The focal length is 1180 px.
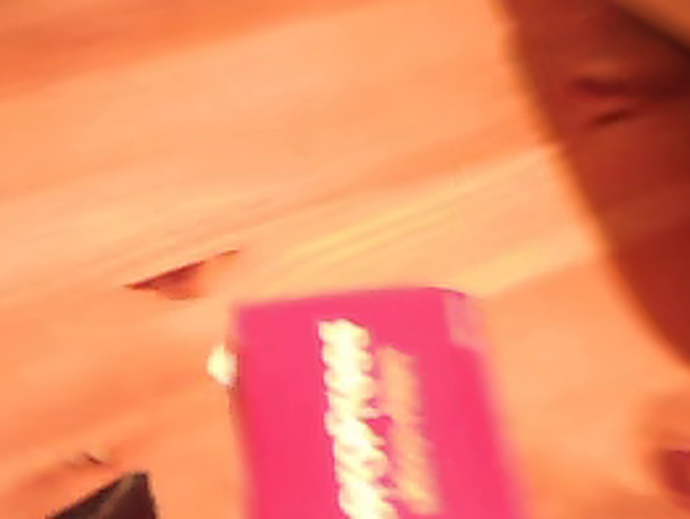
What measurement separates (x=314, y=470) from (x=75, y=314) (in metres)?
0.143

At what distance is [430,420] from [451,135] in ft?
0.576

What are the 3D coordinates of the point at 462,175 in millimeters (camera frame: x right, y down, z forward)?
(32, -23, 321)

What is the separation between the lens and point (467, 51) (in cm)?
36.2

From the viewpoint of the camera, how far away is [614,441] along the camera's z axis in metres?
0.256

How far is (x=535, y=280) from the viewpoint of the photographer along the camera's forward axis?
29.1 centimetres

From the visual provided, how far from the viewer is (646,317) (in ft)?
0.922

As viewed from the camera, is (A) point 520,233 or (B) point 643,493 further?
(A) point 520,233

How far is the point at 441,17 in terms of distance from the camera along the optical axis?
37.6cm

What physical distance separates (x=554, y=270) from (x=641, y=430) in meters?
0.052

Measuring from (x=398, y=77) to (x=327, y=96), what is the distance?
23mm

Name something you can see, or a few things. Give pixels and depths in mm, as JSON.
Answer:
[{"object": "red carton", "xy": [380, 491], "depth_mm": 160}]

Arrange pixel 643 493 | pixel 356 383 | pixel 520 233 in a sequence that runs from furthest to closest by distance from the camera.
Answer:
1. pixel 520 233
2. pixel 643 493
3. pixel 356 383

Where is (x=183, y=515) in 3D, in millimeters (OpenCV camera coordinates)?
(-33, 53, 250)

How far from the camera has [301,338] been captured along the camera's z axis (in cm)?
18.2

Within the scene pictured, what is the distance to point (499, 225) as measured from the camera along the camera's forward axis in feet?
1.003

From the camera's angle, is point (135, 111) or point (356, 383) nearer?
point (356, 383)

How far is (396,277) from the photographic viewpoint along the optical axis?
0.295m
